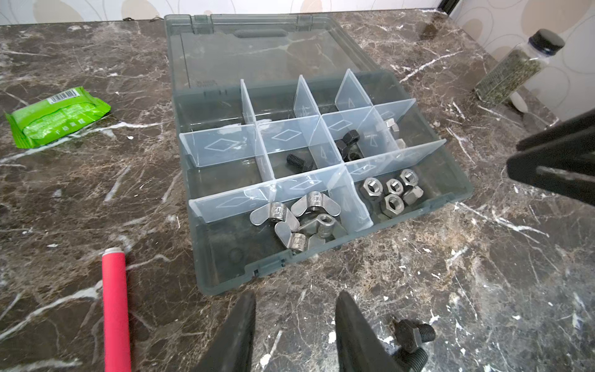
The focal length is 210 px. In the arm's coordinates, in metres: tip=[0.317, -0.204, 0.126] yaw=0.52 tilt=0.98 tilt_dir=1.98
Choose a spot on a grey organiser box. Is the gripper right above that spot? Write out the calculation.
Grey organiser box: pixel (310, 97)
Going straight down, the gripper lands at: (273, 307)
Gap right in the image ≈ 0.031 m
Gap up in the image ≈ 0.199 m
Image right, in the arm's axes = (cos(yaw), sin(yaw)) = (cos(0.52), sin(0.52)) = (0.868, 0.497)
Image up, in the arm's axes = (-sin(yaw), cos(yaw)) = (-0.497, 0.868)
Move = gap right * image right + gap up * image up = 0.031 * (0.868, 0.497) + 0.199 * (-0.497, 0.868) = (-0.072, 0.188) m
New position = tip + move = (0.317, -0.204) + (-0.072, 0.188) = (0.245, -0.016) m
Length of the move = sqrt((-0.072)^2 + 0.188^2) = 0.201 m
Lined up (within 0.02 m)? 0.201 >= 0.02, so no
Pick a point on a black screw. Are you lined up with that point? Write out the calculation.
Black screw: pixel (302, 164)
Going straight down, the gripper lands at: (273, 307)
Gap right in the image ≈ 0.029 m
Gap up in the image ≈ 0.143 m
Image right, in the arm's axes = (cos(yaw), sin(yaw)) = (cos(0.52), sin(0.52)) = (0.868, 0.497)
Image up, in the arm's axes = (-sin(yaw), cos(yaw)) = (-0.497, 0.868)
Move = gap right * image right + gap up * image up = 0.029 * (0.868, 0.497) + 0.143 * (-0.497, 0.868) = (-0.046, 0.139) m
New position = tip + move = (0.317, -0.204) + (-0.046, 0.139) = (0.271, -0.065) m
Length of the move = sqrt((-0.046)^2 + 0.139^2) = 0.146 m
Lined up (within 0.02 m)? 0.146 >= 0.02, so no
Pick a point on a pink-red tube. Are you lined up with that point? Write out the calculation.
Pink-red tube: pixel (116, 336)
Going straight down, the gripper lands at: (273, 307)
Gap right in the image ≈ -0.121 m
Gap up in the image ≈ -0.017 m
Image right, in the arm's axes = (cos(yaw), sin(yaw)) = (cos(0.52), sin(0.52)) = (0.868, 0.497)
Image up, in the arm's axes = (-sin(yaw), cos(yaw)) = (-0.497, 0.868)
Move = gap right * image right + gap up * image up = -0.121 * (0.868, 0.497) + (-0.017) * (-0.497, 0.868) = (-0.097, -0.075) m
New position = tip + move = (0.317, -0.204) + (-0.097, -0.075) = (0.220, -0.279) m
Length of the move = sqrt((-0.097)^2 + (-0.075)^2) = 0.123 m
Lined up (within 0.02 m)? 0.123 >= 0.02, so no
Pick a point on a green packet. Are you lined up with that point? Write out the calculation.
Green packet: pixel (59, 115)
Going straight down, the gripper lands at: (273, 307)
Gap right in the image ≈ -0.237 m
Gap up in the image ≈ 0.170 m
Image right, in the arm's axes = (cos(yaw), sin(yaw)) = (cos(0.52), sin(0.52)) = (0.868, 0.497)
Image up, in the arm's axes = (-sin(yaw), cos(yaw)) = (-0.497, 0.868)
Move = gap right * image right + gap up * image up = -0.237 * (0.868, 0.497) + 0.170 * (-0.497, 0.868) = (-0.290, 0.030) m
New position = tip + move = (0.317, -0.204) + (-0.290, 0.030) = (0.027, -0.174) m
Length of the move = sqrt((-0.290)^2 + 0.030^2) = 0.292 m
Lined up (within 0.02 m)? 0.292 >= 0.02, so no
